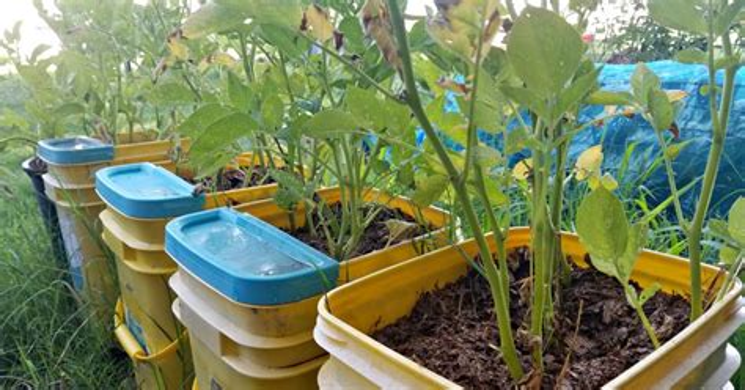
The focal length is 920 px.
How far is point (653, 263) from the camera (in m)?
0.993
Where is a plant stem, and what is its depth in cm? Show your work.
Position in the image: (711, 169)
Endpoints: (692, 320), (726, 33)
Size in the image = √((726 − 692)² + (320 − 33)²) = 289 px
Physical size ≈ 27.1 cm
Distance from the camera = focal length × physical size ÷ size in the image = 920 × 27.1 ÷ 289 = 86.3 cm
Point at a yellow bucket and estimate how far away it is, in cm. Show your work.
Position in the image: (368, 258)
Endpoints: (234, 208), (447, 241)
Size in the image = √((447 − 234)² + (241 − 208)²) = 216 px
Physical size ≈ 26.2 cm
Distance from the camera = focal length × physical size ÷ size in the image = 920 × 26.2 ÷ 216 = 111.6 cm
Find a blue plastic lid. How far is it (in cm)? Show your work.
Position in the image: (249, 258)
Endpoints: (165, 231), (335, 285)
Size in the image = √((335 − 165)² + (285 − 231)²) = 178 px
Physical size ≈ 20.4 cm
Distance from the camera = focal length × physical size ÷ size in the image = 920 × 20.4 ÷ 178 = 105.4 cm
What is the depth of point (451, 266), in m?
1.048
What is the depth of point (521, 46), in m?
0.750
